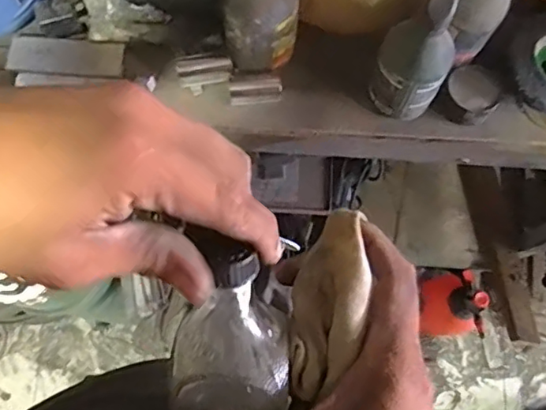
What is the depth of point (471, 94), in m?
0.540
